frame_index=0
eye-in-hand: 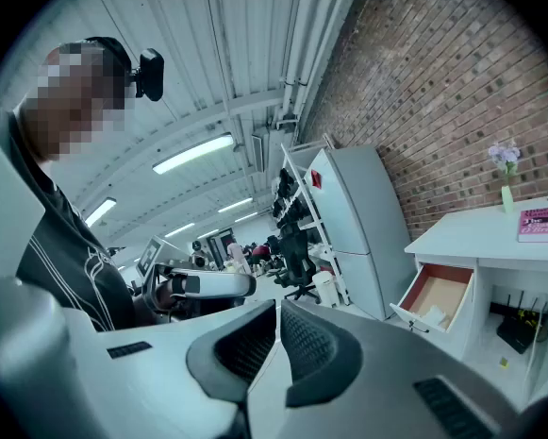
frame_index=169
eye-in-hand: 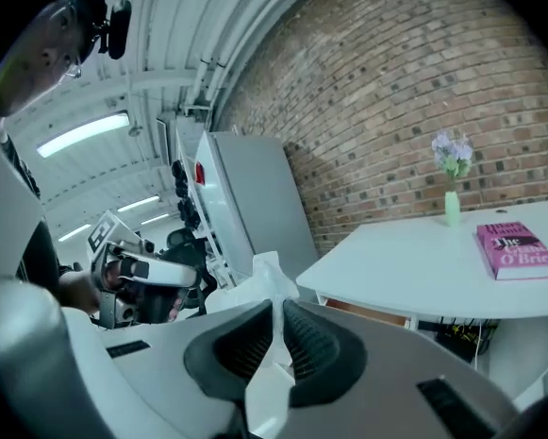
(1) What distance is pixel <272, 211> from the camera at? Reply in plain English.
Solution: Pixel <272, 211> sits about 0.93 metres away.
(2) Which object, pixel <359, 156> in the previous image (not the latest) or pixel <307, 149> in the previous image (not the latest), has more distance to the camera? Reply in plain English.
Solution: Pixel <307, 149> in the previous image (not the latest) is further.
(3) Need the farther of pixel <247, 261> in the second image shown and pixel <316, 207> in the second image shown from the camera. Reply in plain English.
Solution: That's pixel <316, 207> in the second image shown.
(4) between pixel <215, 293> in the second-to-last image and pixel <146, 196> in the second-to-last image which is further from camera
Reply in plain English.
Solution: Pixel <146, 196> in the second-to-last image is further away.
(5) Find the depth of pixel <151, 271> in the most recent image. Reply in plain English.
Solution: Maybe 0.13 metres.
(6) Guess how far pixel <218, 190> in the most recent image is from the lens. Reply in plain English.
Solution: Roughly 0.80 metres from the viewpoint.
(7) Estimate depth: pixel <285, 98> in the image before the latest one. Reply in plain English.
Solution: Roughly 1.56 metres from the viewpoint.
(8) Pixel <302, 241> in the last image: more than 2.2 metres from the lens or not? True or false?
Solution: False
